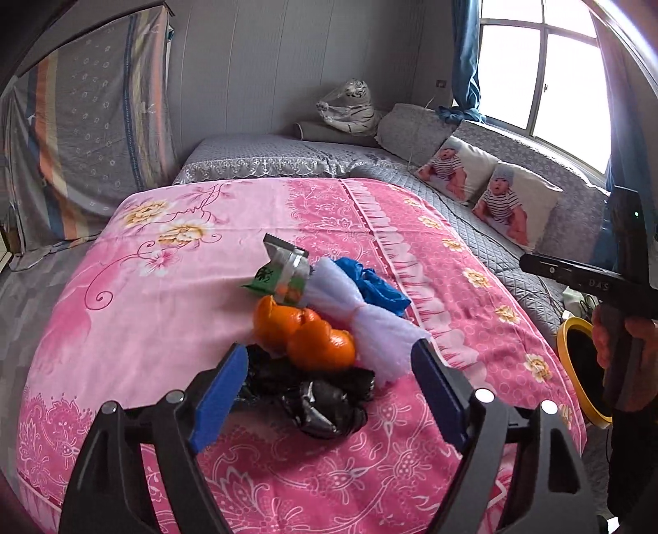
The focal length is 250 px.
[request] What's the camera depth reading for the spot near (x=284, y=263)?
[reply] 0.264 metres.
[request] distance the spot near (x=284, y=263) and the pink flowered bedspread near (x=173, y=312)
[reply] 0.137 metres.
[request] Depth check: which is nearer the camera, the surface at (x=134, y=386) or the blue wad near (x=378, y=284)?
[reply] The surface at (x=134, y=386).
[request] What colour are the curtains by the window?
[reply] Blue
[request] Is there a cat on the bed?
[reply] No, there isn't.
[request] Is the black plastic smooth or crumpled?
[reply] The black plastic is crumpled.
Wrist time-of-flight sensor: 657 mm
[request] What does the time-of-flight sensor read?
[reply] The time-of-flight sensor reads 657 mm.
